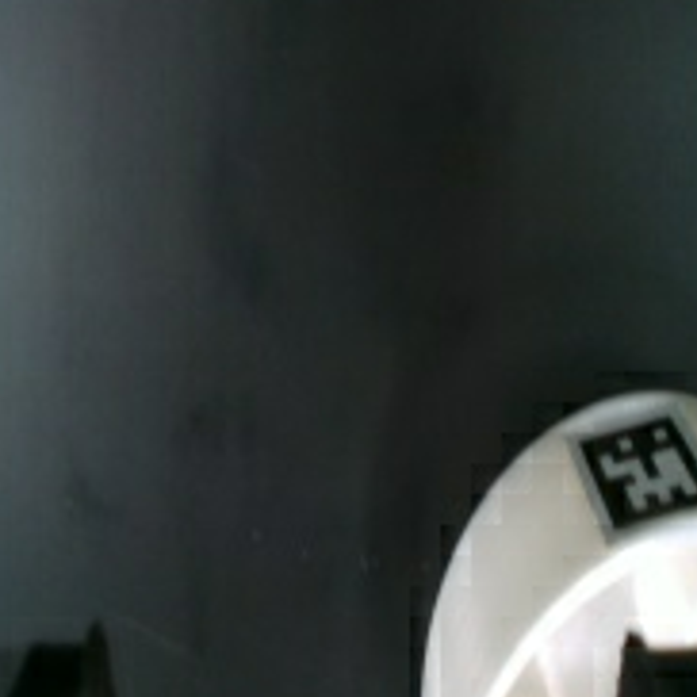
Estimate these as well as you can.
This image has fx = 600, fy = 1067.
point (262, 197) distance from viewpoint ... 13 cm
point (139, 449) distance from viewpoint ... 15 cm
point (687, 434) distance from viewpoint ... 13 cm
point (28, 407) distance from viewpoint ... 14 cm
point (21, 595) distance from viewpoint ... 16 cm
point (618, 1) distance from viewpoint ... 13 cm
